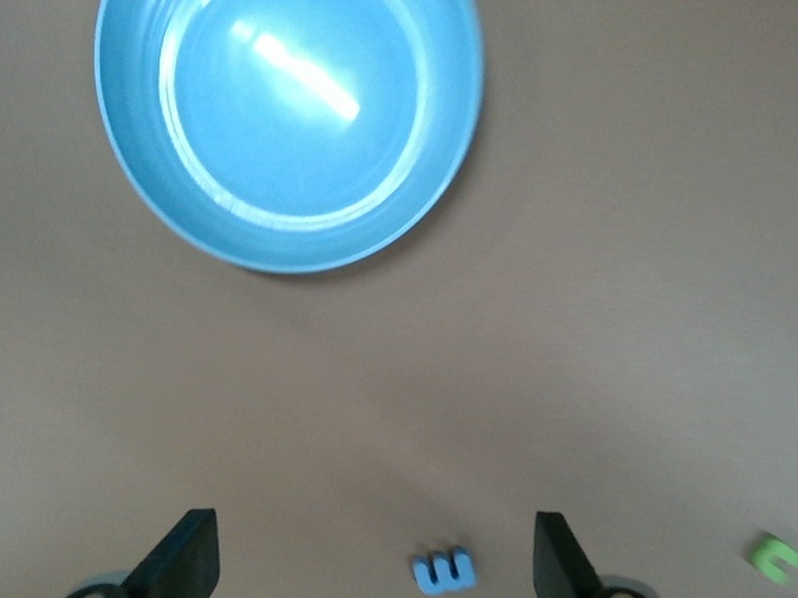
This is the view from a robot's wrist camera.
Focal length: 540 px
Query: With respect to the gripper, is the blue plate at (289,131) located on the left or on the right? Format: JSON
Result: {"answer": "left"}
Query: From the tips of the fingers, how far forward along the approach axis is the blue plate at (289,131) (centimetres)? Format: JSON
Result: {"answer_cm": 14.8}
